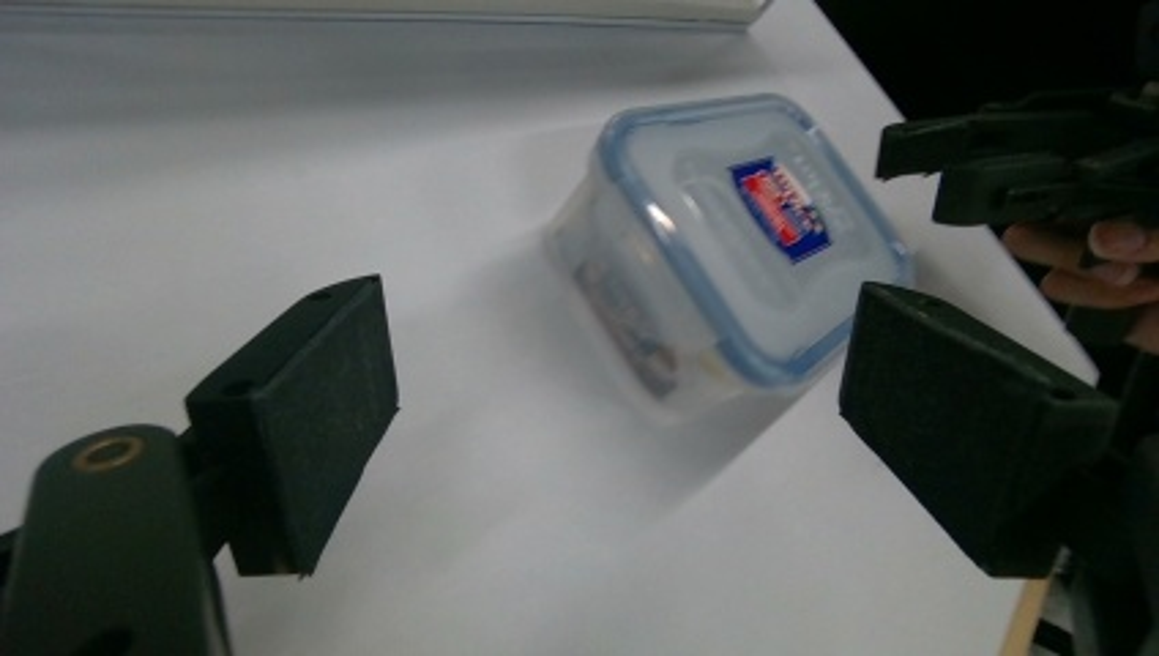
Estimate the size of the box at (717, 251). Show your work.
Physical size ≈ 9.1 cm
Opposite edges: (616, 116), (813, 378)
Size in pixels = √((813 − 616)² + (378 − 116)²) = 328 px
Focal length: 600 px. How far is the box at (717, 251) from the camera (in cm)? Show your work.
Depth = focal length × physical size ÷ size in pixels = 600 × 9.1 ÷ 328 = 16.6 cm
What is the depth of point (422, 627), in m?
0.13
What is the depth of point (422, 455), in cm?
15.0
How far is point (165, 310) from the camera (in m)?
0.14
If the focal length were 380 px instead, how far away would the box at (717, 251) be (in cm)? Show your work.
Depth = focal length × physical size ÷ size in pixels = 380 × 9.1 ÷ 328 = 10.5 cm
